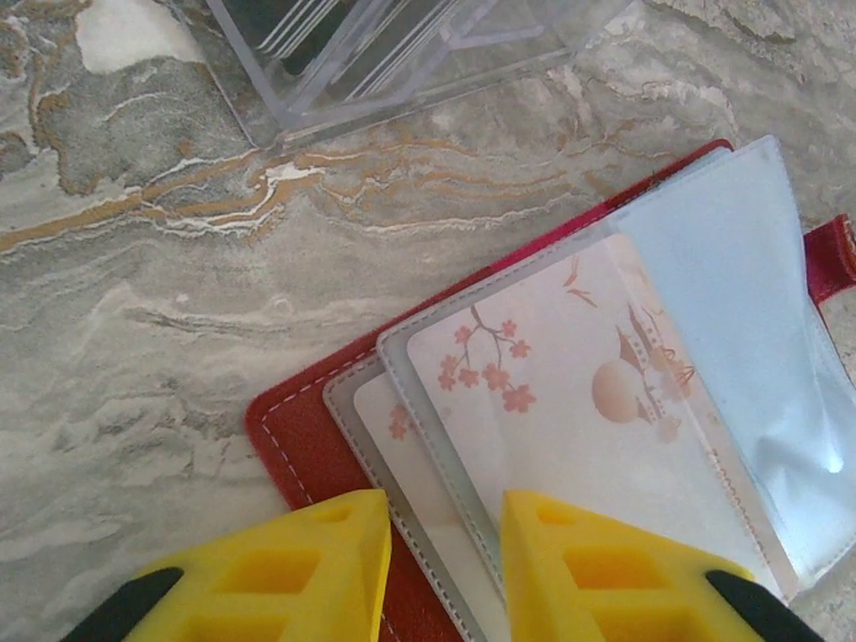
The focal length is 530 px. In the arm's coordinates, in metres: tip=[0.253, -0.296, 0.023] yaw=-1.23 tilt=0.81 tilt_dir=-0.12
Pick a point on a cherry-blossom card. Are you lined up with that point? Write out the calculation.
Cherry-blossom card: pixel (562, 388)
Spot straight below the gripper: (432, 517)
Offset right in the picture ≈ 0.024 m
Offset up in the picture ≈ 0.025 m
Picture right, in the arm's axes = (cos(yaw), sin(yaw)) = (cos(-1.23), sin(-1.23)) = (0.334, -0.942)
Picture up, in the arm's axes = (-sin(yaw), cos(yaw)) = (0.942, 0.334)
Move = offset right × picture right + offset up × picture up = 0.024 × (0.334, -0.942) + 0.025 × (0.942, 0.334) = (0.032, -0.014) m
New position = tip + move = (0.253, -0.296) + (0.032, -0.014) = (0.285, -0.310) m
Length of the move = √(0.032² + (-0.014)²) = 0.035 m
Lined up (within 0.02 m)? 0.035 ≥ 0.02, so no
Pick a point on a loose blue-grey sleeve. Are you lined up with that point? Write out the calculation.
Loose blue-grey sleeve: pixel (749, 296)
Spot straight below the gripper: (432, 517)
Offset right in the picture ≈ 0.076 m
Offset up in the picture ≈ 0.049 m
Picture right, in the arm's axes = (cos(yaw), sin(yaw)) = (cos(-1.23), sin(-1.23)) = (0.334, -0.942)
Picture up, in the arm's axes = (-sin(yaw), cos(yaw)) = (0.942, 0.334)
Move = offset right × picture right + offset up × picture up = 0.076 × (0.334, -0.942) + 0.049 × (0.942, 0.334) = (0.072, -0.055) m
New position = tip + move = (0.253, -0.296) + (0.072, -0.055) = (0.325, -0.351) m
Length of the move = √(0.072² + (-0.055)²) = 0.091 m
Lined up (within 0.02 m)? 0.091 ≥ 0.02, so no
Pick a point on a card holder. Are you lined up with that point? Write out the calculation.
Card holder: pixel (301, 428)
Spot straight below the gripper: (432, 517)
Offset right in the picture ≈ -0.024 m
Offset up in the picture ≈ 0.016 m
Picture right, in the arm's axes = (cos(yaw), sin(yaw)) = (cos(-1.23), sin(-1.23)) = (0.334, -0.942)
Picture up, in the arm's axes = (-sin(yaw), cos(yaw)) = (0.942, 0.334)
Move = offset right × picture right + offset up × picture up = -0.024 × (0.334, -0.942) + 0.016 × (0.942, 0.334) = (0.007, 0.028) m
New position = tip + move = (0.253, -0.296) + (0.007, 0.028) = (0.260, -0.268) m
Length of the move = √(0.007² + 0.028²) = 0.029 m
Lined up (within 0.02 m)? 0.029 ≥ 0.02, so no
